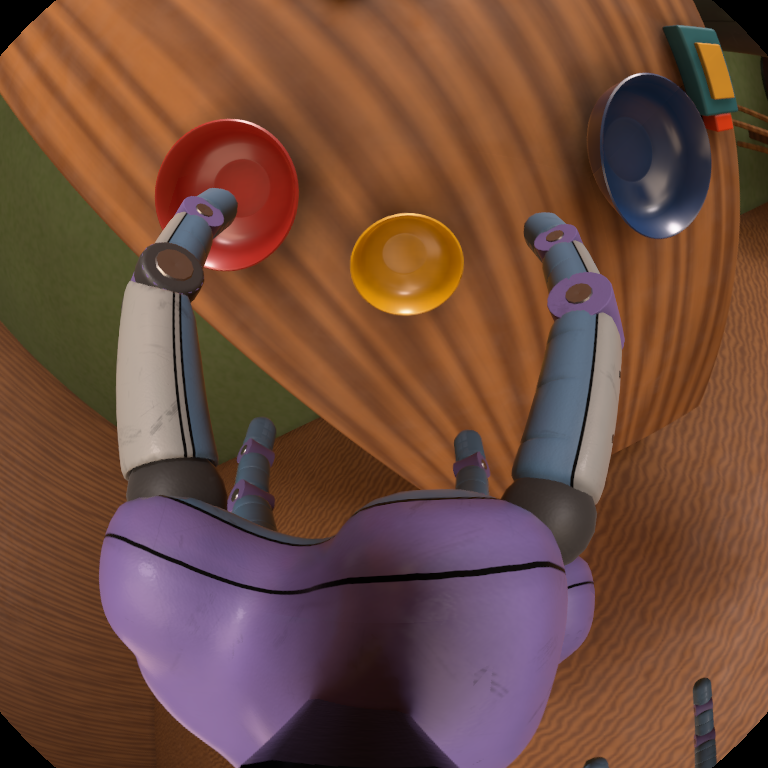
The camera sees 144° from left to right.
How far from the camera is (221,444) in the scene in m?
1.906

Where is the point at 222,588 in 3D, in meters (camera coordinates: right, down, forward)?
(-0.025, 0.032, 0.035)

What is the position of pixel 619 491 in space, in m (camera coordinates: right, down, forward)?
(0.660, 0.301, 0.637)

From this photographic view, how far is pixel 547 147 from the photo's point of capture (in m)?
0.175

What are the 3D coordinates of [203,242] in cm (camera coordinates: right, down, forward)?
(-6.2, -4.8, 8.4)

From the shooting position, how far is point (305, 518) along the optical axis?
127.2cm

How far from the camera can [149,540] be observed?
0.032 m

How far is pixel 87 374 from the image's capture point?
1384mm

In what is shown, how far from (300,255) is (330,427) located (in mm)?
1381

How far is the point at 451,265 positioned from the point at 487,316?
0.088m

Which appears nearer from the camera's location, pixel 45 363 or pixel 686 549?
pixel 686 549

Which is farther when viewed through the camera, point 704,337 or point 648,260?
point 704,337

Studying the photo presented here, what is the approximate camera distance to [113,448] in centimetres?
171.2

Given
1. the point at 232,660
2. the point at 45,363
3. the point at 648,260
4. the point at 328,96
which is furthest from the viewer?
the point at 45,363

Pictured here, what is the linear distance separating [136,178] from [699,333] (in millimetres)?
770

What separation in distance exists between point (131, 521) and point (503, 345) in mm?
353

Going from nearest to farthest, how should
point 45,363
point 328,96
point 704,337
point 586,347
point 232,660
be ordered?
point 232,660 → point 586,347 → point 328,96 → point 704,337 → point 45,363

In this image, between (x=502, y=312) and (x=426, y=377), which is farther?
(x=426, y=377)

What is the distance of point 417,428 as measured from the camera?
0.438 meters

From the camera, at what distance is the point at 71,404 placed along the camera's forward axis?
4.829ft

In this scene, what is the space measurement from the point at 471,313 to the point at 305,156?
0.712ft

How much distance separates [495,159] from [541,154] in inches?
1.72

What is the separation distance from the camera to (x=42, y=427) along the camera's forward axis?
1.184 meters
